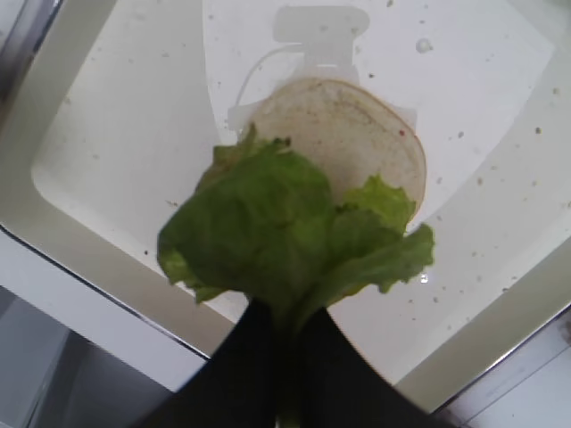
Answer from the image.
The camera is separated from the spot at 419,343 by 0.246 m.
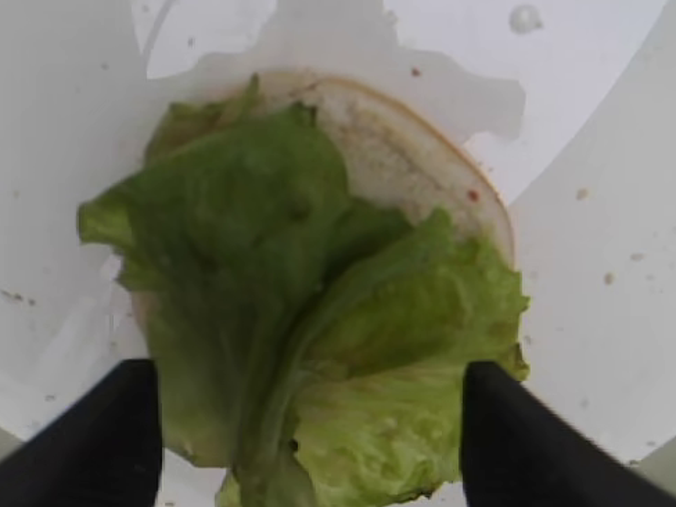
The camera is separated from the light-green lettuce at 309,333 by 0.131 m.
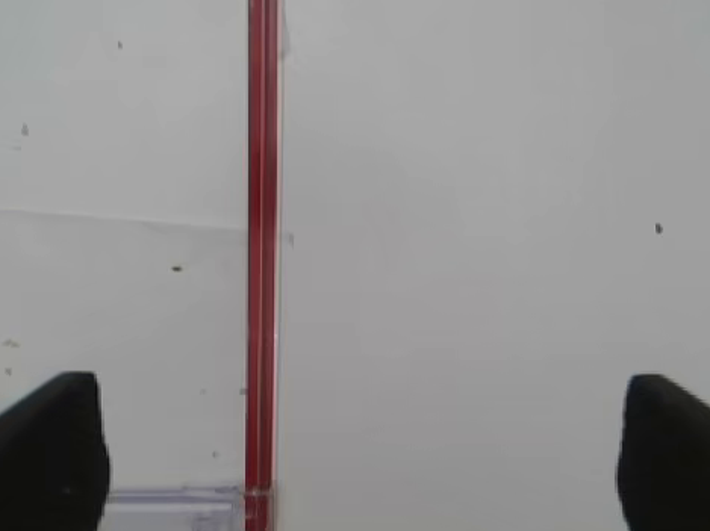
The camera is separated from the red strip at 264,265 by 0.281 m.
